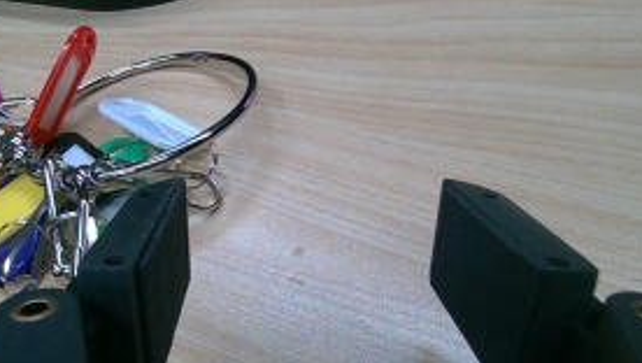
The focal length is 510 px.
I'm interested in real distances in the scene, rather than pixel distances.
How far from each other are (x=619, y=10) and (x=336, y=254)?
148 mm

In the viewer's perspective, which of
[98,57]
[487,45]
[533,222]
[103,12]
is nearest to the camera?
[533,222]

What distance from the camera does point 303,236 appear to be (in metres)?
0.14

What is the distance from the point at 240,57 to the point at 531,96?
10.8 cm

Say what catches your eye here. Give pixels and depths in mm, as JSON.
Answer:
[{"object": "keys", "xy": [12, 168], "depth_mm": 153}]

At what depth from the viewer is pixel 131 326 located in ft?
0.22

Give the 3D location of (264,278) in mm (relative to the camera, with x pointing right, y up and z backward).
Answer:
(-16, -26, -135)

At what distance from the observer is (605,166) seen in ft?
0.49

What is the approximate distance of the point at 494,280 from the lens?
0.08 meters

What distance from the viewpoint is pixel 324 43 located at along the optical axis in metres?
0.20

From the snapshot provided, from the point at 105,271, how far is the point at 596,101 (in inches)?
6.29

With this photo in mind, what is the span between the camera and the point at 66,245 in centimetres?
13.5

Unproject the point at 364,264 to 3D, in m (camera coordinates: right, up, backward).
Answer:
(0.011, -0.022, -0.135)

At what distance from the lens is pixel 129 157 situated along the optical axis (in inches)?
6.18

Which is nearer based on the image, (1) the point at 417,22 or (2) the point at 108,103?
(2) the point at 108,103

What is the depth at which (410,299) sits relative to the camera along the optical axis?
0.13 metres

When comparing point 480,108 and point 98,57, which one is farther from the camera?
point 98,57

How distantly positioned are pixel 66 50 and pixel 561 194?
16.3 cm
